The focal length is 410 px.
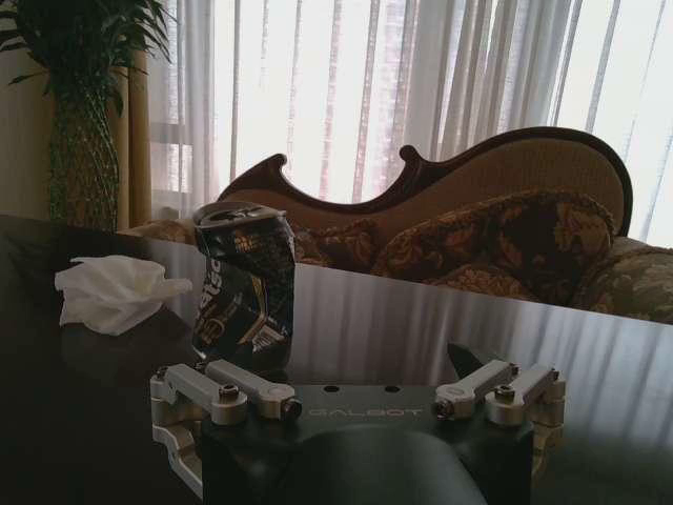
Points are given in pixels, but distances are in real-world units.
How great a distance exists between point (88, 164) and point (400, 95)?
5.186ft

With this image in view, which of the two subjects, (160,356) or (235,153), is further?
(235,153)

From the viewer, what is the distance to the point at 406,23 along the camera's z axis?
202.3cm

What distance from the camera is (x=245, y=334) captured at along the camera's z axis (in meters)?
0.233

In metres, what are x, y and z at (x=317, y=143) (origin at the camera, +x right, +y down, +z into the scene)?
(-0.080, -0.618, 2.277)

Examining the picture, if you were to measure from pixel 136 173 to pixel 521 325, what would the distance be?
264.0 centimetres

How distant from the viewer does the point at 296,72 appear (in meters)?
2.220

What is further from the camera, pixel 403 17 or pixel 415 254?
pixel 403 17

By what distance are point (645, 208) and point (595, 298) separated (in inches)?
44.59

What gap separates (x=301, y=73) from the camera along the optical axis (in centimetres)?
221.8

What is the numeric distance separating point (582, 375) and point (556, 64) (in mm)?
2091

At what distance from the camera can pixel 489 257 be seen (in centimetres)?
131.1

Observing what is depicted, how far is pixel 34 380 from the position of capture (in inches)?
9.00

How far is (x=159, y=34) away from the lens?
2045mm

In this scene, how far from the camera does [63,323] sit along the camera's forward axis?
0.295m

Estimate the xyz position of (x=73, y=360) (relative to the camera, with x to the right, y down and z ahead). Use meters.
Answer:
(-0.160, 0.065, 0.252)

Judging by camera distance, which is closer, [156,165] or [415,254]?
[415,254]
